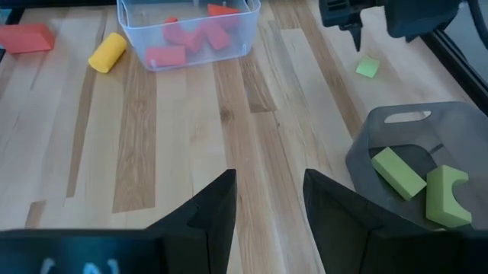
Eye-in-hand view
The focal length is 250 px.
- Which side of the light green block located at (393, 170) is the midpoint between the light green block located at (393, 170) and the yellow cylinder located at (102, 60), right or left?
A) right
B) left
- B) left
- Compared with the yellow cylinder located at (102, 60), which side edge of the frame is the light green block located at (393, 170) closer to, left or right?
A) left
B) right
- B) right
- Taking the top-left corner as the origin, which would have the minimum y pixel coordinate, the yellow cylinder located at (102, 60) or the light green block located at (393, 170)?
A) the yellow cylinder
B) the light green block
- A) the yellow cylinder
- Which way, right or left, should you tell someone standing in front of the camera and facing it to turn so the small green block located at (367, 69) is straight ahead?
A) left
B) right
- A) left
